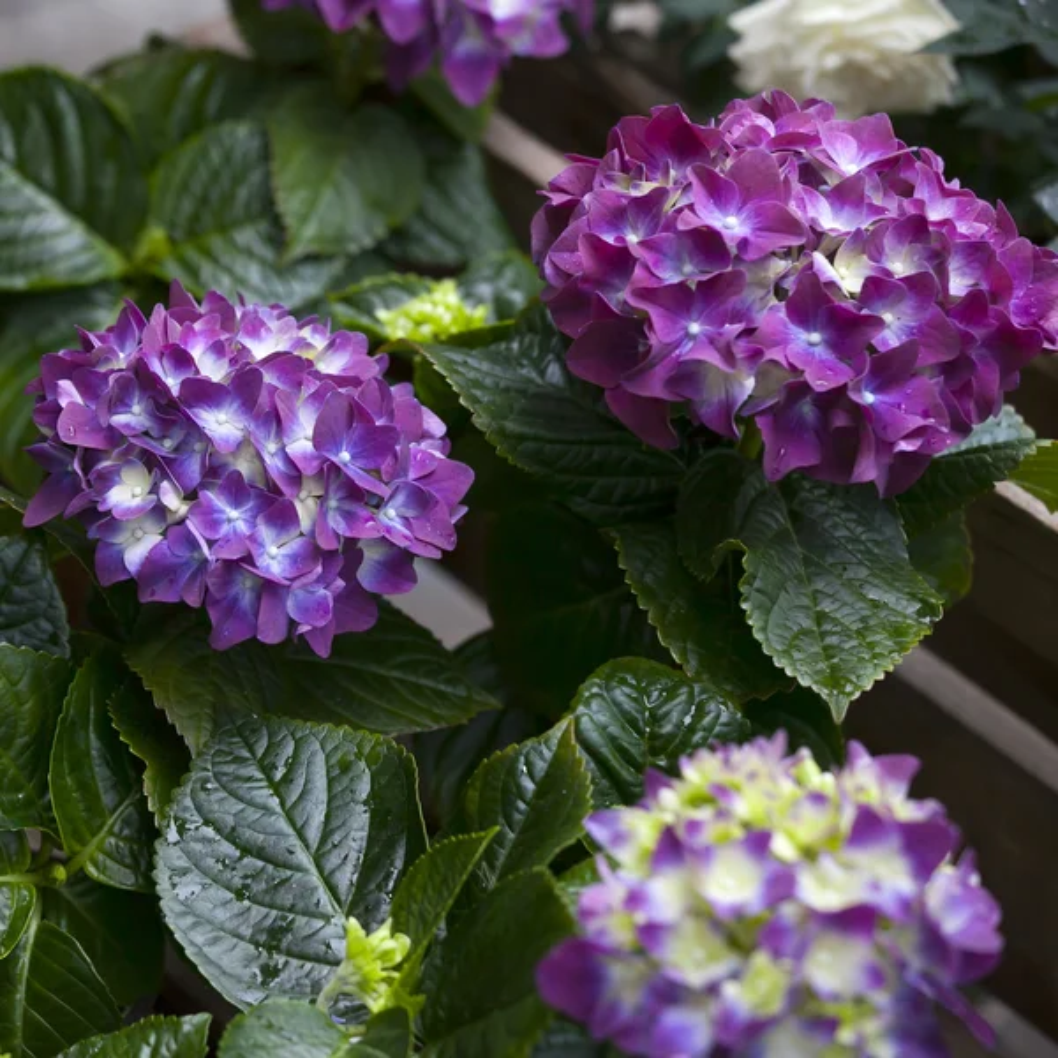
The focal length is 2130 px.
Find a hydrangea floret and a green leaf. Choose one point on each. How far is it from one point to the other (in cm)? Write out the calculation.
Hydrangea floret: at (244, 468), depth: about 64.2 cm
Green leaf: at (307, 681), depth: about 69.8 cm
Difference in the image plane: about 7.0 cm
Depth difference = 69.8 - 64.2 = 5.6 cm
Total distance = sqrt(difference in the image plane^2 + depth difference^2) = sqrt(7.0^2 + 5.6^2) = 9.0 cm
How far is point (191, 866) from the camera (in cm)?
62.9
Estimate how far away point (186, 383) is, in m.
0.631
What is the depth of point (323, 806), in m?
0.643
